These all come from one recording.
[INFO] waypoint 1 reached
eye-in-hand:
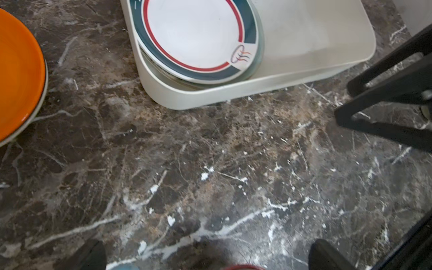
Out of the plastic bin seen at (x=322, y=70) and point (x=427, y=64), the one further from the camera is the plastic bin seen at (x=322, y=70).
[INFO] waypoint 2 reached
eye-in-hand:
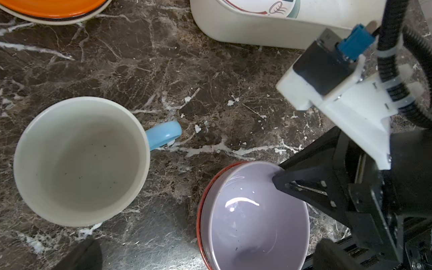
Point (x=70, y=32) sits 0.255 metres from the camera.
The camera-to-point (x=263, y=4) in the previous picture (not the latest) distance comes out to 0.386 metres.
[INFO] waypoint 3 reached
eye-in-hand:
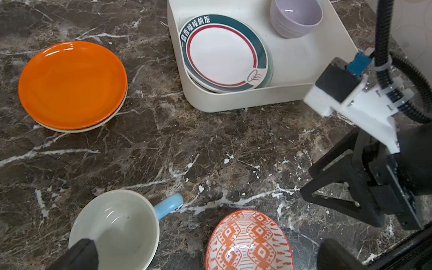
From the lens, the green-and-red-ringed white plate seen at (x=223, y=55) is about 0.439 metres away.
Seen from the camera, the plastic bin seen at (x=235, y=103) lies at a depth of 0.388 metres.
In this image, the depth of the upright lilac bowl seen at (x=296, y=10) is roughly 0.521 metres.
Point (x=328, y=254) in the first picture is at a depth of 0.086 metres.
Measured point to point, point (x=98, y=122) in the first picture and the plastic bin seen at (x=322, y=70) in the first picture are 0.291 metres apart.
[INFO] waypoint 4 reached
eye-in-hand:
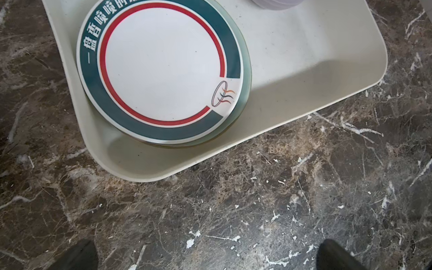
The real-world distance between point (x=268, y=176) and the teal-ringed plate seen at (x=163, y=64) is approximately 0.189 metres.
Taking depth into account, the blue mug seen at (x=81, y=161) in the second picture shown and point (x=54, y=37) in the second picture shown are 0.139 metres apart.
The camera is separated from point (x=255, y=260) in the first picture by 0.292 metres.
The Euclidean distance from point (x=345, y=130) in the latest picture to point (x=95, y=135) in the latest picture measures 0.342 metres.
